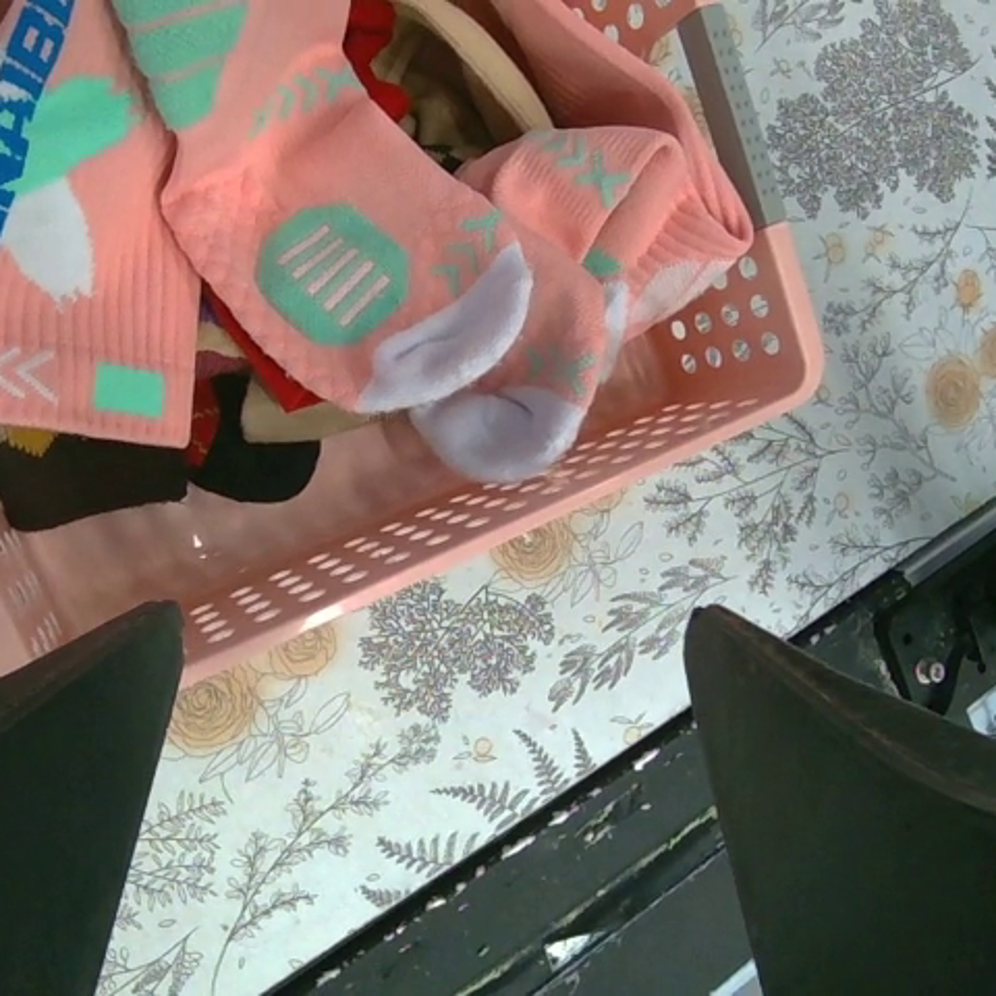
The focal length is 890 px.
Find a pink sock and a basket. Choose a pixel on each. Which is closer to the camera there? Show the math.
Pink sock: pixel (368, 264), depth ≈ 29.6 cm
Basket: pixel (721, 368), depth ≈ 36.5 cm
Comparison: 29.6 < 36.5
Closer: pink sock
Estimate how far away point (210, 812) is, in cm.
33.4
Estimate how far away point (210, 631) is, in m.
0.28
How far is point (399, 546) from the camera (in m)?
0.30
